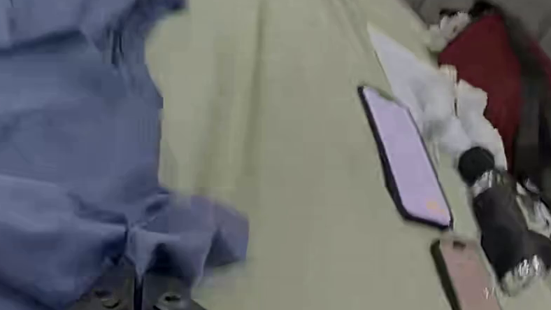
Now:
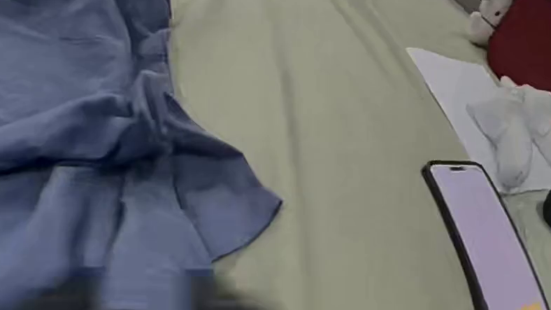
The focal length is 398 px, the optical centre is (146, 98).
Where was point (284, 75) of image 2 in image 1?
[263, 3]
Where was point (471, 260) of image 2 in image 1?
[387, 151]
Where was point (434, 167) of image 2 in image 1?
[366, 89]
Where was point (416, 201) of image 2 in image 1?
[349, 107]
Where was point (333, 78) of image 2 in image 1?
[300, 18]
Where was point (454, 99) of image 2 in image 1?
[397, 69]
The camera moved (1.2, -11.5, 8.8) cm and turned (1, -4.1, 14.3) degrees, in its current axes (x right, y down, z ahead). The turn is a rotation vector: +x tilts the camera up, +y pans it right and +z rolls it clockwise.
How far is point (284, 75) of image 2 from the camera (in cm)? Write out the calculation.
Match in image 1: (263, 3)
Lens distortion: too large to triangulate
Depth ~ 34.0 cm
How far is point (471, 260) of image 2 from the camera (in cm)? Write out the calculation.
Match in image 1: (387, 151)
Lens distortion: too large to triangulate
Depth ~ 19.8 cm
